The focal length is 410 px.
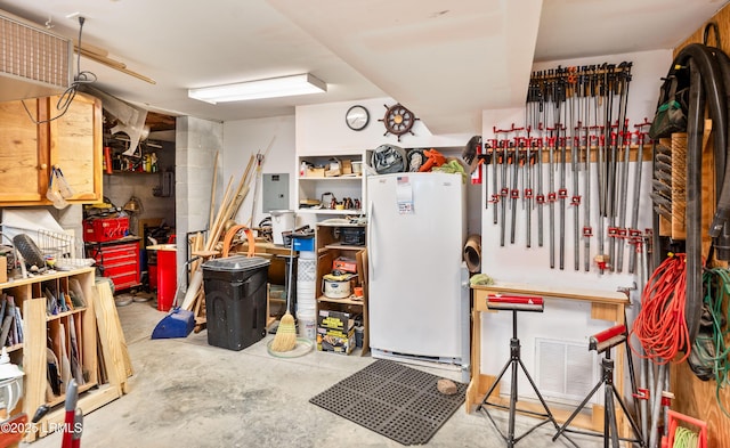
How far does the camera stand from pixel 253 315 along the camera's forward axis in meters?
4.18

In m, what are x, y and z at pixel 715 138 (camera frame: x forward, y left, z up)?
(2.00, -1.71, 0.42)

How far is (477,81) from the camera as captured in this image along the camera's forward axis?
7.66 feet

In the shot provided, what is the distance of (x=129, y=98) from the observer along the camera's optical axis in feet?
14.4

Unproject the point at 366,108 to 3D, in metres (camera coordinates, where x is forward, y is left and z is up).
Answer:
(4.34, -0.02, 1.22)

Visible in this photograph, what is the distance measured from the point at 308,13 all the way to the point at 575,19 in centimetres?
162

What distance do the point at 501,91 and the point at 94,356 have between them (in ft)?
11.4

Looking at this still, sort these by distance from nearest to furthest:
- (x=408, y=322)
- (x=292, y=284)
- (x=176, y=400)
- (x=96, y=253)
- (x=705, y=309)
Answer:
(x=705, y=309)
(x=176, y=400)
(x=408, y=322)
(x=292, y=284)
(x=96, y=253)

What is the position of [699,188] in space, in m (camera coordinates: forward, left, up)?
(2.05, -1.67, 0.18)

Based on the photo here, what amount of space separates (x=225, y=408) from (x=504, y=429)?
1.94 metres

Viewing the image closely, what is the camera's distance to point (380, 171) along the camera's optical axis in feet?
12.8

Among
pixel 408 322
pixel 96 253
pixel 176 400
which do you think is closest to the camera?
pixel 176 400

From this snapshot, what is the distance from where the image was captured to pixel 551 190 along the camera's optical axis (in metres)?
2.91

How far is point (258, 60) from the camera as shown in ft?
10.4

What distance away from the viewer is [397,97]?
2668mm

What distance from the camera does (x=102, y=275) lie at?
5691mm

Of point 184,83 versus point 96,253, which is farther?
point 96,253

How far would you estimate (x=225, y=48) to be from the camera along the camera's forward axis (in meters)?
2.91

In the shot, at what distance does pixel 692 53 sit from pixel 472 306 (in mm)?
2144

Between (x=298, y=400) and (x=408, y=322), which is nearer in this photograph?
(x=298, y=400)

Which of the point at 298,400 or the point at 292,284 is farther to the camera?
the point at 292,284

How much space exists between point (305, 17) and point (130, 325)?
4574mm

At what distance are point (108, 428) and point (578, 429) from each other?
3.09 m
